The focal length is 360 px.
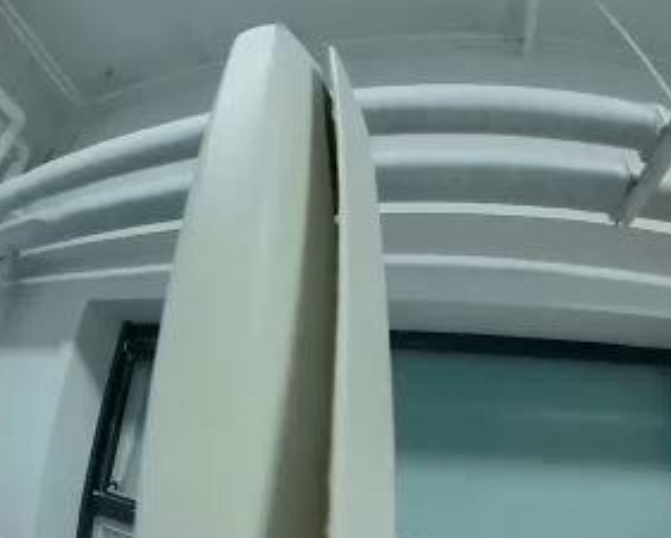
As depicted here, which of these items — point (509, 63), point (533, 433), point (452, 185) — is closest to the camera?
point (452, 185)

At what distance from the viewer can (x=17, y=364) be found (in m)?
1.351

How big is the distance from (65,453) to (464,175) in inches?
72.40

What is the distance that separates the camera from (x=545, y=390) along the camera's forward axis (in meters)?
1.249

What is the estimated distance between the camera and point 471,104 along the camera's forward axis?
0.813 meters

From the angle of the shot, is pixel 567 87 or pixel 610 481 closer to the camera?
pixel 610 481

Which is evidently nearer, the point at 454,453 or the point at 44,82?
the point at 454,453

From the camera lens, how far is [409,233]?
1242 mm

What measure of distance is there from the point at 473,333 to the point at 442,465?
0.516 m

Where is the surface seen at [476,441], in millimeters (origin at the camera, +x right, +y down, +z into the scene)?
(539, 614, 1193)

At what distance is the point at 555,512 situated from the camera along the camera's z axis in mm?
1007

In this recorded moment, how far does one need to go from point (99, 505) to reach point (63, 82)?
2558 millimetres

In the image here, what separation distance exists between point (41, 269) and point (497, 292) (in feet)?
7.063

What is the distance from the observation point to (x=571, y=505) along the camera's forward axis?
1.008m

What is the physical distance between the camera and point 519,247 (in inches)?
47.61

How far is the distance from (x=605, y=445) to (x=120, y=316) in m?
2.186

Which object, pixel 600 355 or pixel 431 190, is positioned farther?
pixel 600 355

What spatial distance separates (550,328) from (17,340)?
2.420 meters

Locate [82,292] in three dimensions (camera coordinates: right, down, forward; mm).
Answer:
(-1183, 61, 1475)

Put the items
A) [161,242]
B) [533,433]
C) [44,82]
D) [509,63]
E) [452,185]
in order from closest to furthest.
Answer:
1. [452,185]
2. [533,433]
3. [161,242]
4. [509,63]
5. [44,82]

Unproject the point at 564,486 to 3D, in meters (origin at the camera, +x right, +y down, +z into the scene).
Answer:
(0.870, 0.742, 1.050)

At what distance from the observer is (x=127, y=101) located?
6.911 ft

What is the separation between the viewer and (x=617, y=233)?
106.8 cm
